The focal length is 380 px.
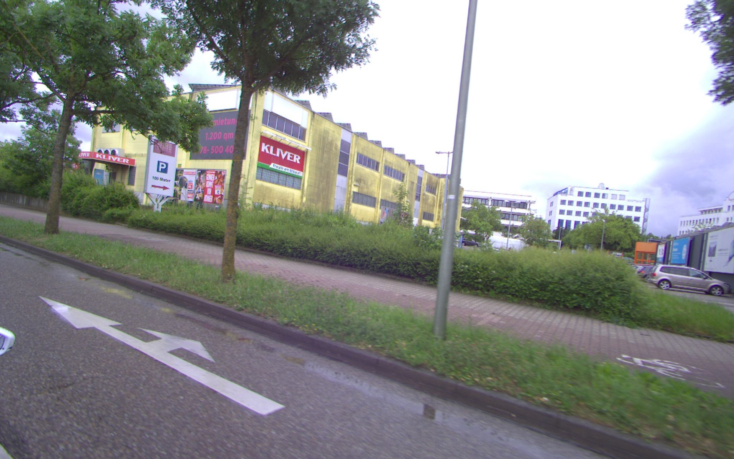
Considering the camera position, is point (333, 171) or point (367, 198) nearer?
point (333, 171)

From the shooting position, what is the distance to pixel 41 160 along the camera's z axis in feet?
84.2

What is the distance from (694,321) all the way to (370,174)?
40.1 meters

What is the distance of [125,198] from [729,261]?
41.3 meters

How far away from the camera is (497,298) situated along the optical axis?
10.3 m

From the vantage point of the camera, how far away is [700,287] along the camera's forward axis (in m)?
24.9

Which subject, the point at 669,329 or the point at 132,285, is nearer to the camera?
the point at 132,285

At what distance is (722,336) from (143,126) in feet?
53.9

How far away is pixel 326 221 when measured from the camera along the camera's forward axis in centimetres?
1645

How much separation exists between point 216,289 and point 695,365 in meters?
8.06

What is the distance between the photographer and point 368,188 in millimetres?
46673

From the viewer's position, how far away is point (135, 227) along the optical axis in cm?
2028

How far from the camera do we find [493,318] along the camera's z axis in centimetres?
772

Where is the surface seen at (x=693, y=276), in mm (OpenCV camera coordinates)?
(21695, 2372, 25205)

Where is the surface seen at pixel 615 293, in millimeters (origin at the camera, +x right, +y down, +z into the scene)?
(5905, 1228, 9032)

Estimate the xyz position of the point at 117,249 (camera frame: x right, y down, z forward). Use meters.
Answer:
(-6.47, 0.25, 9.72)

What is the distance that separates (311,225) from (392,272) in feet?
17.9

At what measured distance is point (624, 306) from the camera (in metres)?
8.84

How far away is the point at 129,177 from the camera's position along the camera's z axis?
4050cm

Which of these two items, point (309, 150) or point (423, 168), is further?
point (423, 168)

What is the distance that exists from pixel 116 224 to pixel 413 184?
42.8 metres

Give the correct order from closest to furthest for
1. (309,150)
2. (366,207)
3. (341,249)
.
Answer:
1. (341,249)
2. (309,150)
3. (366,207)

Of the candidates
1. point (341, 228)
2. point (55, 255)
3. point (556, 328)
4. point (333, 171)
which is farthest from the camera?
point (333, 171)
